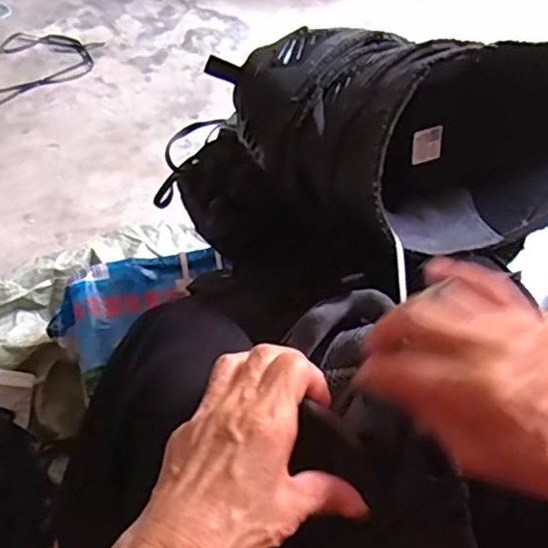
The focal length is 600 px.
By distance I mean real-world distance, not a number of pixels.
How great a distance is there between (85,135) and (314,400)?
976 mm

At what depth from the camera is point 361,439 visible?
0.33 metres

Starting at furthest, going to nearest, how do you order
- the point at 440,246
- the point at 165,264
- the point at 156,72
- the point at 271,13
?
1. the point at 271,13
2. the point at 156,72
3. the point at 165,264
4. the point at 440,246

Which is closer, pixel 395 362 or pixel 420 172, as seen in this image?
pixel 395 362

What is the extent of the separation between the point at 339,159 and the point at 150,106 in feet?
2.95

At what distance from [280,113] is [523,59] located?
174 millimetres

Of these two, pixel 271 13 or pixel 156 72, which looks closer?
pixel 156 72

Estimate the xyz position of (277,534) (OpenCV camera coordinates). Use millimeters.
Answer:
(1, 122, 277)

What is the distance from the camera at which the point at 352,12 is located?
1.61 meters

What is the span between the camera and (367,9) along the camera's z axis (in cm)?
161.6

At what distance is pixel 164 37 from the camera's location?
1.38 meters

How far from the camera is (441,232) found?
467 millimetres

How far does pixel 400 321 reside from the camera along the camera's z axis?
314 millimetres

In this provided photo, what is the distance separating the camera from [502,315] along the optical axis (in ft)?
1.03

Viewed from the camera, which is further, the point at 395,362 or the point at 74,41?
the point at 74,41

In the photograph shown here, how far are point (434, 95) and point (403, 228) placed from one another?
0.330 feet

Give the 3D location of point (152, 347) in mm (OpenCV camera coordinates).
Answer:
(-78, 48, 379)

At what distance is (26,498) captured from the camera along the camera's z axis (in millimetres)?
644

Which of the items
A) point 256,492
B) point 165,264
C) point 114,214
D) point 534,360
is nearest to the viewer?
point 256,492

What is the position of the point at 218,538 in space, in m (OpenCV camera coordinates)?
(-0.024, 0.115, 0.253)

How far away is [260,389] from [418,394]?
0.08 meters

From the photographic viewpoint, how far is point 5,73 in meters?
1.24

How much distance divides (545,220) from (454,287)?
0.18 meters
